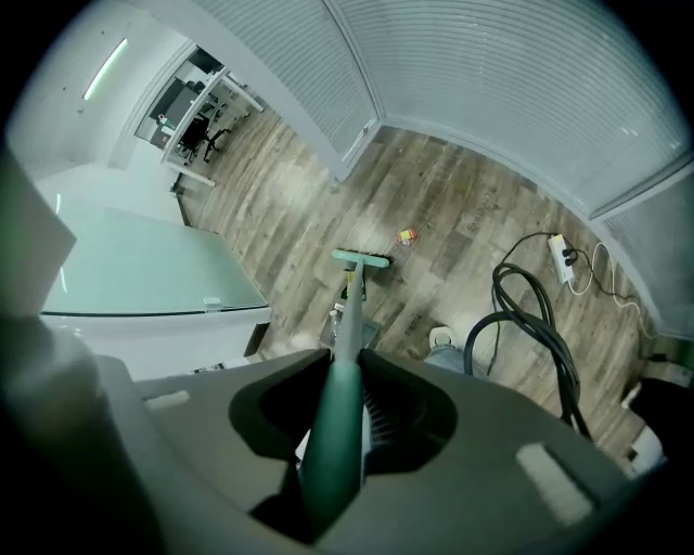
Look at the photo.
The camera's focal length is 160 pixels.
From the camera, how far is the small yellow-red scrap at (407, 235)?
(A) 72.5 cm
(B) 35.1 cm
(C) 149.8 cm
A
What is the depth value of the point at (286, 289)?
(A) 54.9 cm
(B) 30.6 cm
(C) 98.5 cm
(D) 17.1 cm
C
Please tell me whether the point at (319, 240) or the point at (425, 282) is farther from the camera.
(A) the point at (425, 282)
(B) the point at (319, 240)
B
Tell me if the point at (245, 178) is farther away than the point at (434, 139).
(A) Yes
(B) No
A
Work out how far the point at (211, 358) is from the camera's viewpoint.
(A) 73.7 cm
(B) 43.2 cm
A
